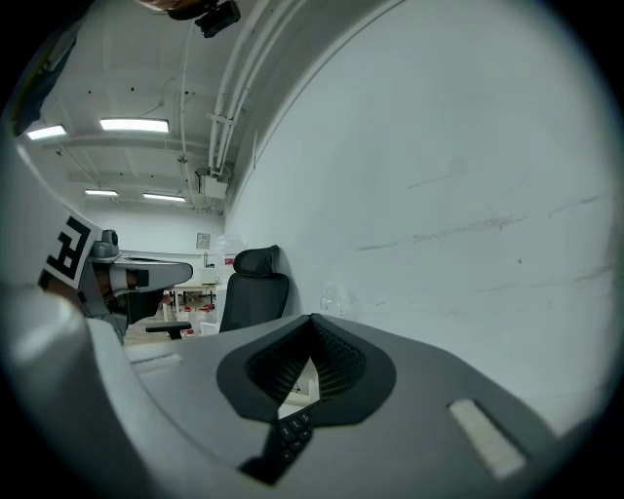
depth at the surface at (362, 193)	36.1cm.
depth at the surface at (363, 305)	34.2cm.
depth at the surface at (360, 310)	34.8cm.
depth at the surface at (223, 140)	157.8cm.
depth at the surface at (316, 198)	52.0cm.
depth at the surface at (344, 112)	40.9cm.
